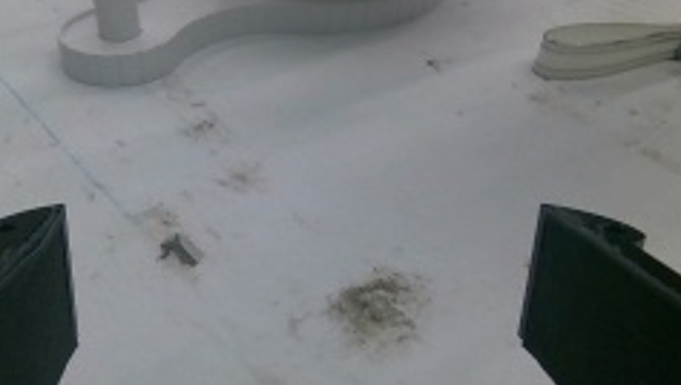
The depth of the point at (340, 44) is 0.325 meters.
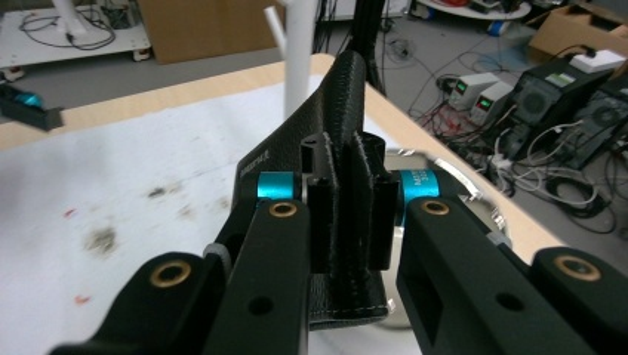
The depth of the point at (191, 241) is 0.296 meters.
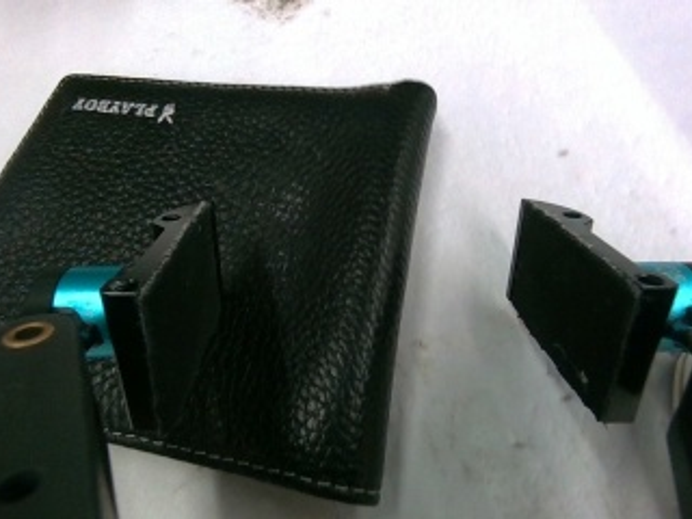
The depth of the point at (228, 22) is 0.163 meters.
